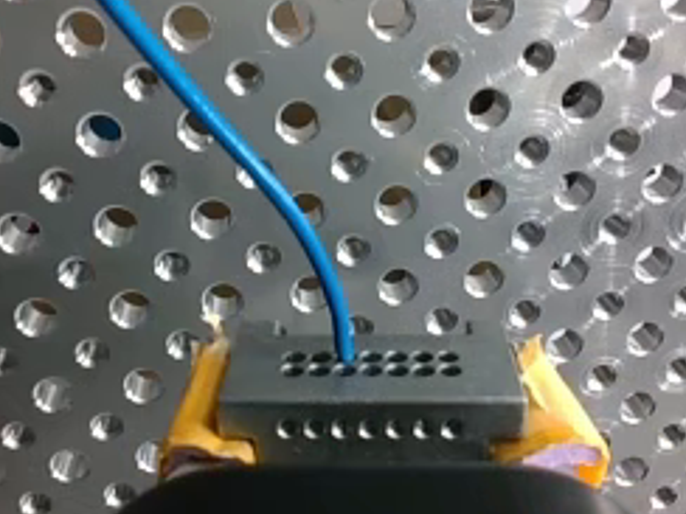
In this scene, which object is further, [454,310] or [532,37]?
[454,310]

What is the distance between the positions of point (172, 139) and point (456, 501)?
114 millimetres

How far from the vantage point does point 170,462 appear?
4.75 inches

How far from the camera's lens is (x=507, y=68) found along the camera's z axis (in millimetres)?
175

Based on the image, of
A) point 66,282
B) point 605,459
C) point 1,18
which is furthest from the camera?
point 66,282

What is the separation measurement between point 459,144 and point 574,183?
0.101ft

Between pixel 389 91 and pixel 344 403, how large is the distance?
78 millimetres

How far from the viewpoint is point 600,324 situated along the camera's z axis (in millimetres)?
203

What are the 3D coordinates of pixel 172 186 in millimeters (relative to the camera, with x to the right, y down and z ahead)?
(-36, -15, 179)

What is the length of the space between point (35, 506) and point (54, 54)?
11.2cm

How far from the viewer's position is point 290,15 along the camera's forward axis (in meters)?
0.17

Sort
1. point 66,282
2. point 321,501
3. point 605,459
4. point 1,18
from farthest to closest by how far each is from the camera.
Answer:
1. point 66,282
2. point 1,18
3. point 605,459
4. point 321,501

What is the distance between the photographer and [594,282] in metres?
0.20

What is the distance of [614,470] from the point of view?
222 millimetres

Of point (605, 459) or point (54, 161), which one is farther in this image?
point (54, 161)

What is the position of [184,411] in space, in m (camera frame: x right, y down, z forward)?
(-0.024, 0.023, 0.127)

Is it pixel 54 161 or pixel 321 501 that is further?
pixel 54 161

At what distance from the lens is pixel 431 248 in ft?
0.63

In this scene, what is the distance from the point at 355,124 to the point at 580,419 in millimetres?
81

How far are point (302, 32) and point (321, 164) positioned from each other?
27mm

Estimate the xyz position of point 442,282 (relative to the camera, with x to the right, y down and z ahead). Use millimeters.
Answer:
(23, 6, 194)

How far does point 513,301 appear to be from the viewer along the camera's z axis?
0.20 m

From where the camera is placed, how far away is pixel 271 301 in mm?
192
